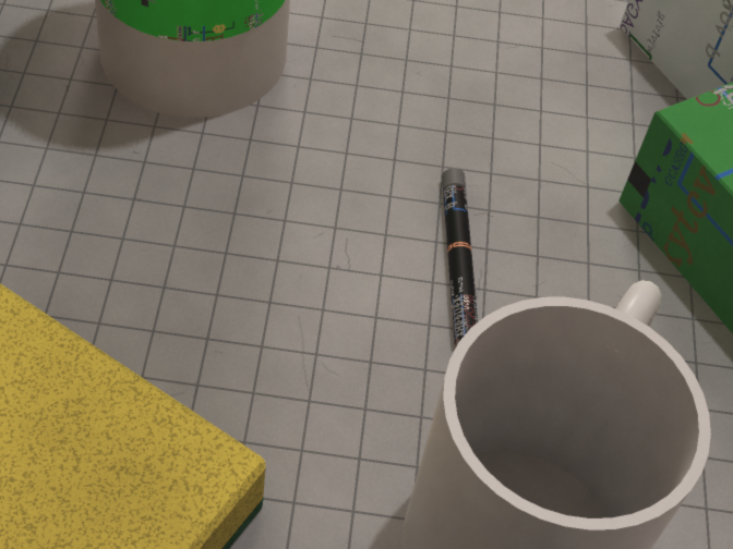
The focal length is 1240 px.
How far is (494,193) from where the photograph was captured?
1.561 ft

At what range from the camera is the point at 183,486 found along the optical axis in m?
0.358

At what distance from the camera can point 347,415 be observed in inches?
16.18

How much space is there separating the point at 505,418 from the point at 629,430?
1.60 inches

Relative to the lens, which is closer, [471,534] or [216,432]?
[471,534]

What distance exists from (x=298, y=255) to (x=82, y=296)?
7.8cm

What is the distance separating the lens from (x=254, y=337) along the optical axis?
426 millimetres

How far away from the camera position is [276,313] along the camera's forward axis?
43.3 centimetres

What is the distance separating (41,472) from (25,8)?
0.234 m

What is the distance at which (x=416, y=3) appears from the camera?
53.7cm

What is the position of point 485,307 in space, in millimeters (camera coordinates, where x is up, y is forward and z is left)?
(-12, 443, -42)

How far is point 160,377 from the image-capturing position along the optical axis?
412 mm

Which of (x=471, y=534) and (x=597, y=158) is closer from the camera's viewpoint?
(x=471, y=534)

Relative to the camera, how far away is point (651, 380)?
344 mm

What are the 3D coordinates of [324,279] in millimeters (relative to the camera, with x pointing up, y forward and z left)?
(-2, 443, 15)

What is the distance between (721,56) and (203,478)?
0.879ft

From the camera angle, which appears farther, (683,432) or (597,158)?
(597,158)
